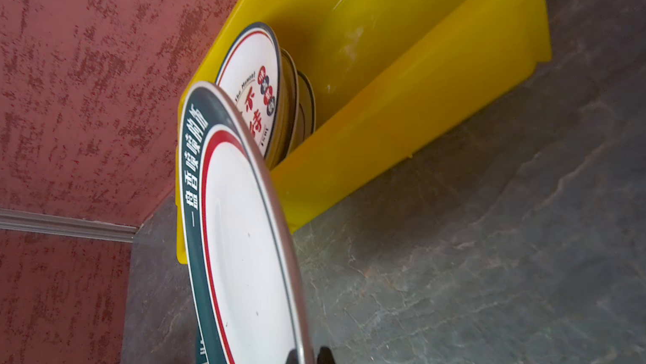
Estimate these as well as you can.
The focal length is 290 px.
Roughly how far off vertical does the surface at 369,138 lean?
6 degrees
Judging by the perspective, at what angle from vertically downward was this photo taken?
45 degrees
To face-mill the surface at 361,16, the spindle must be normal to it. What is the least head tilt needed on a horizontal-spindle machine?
87 degrees
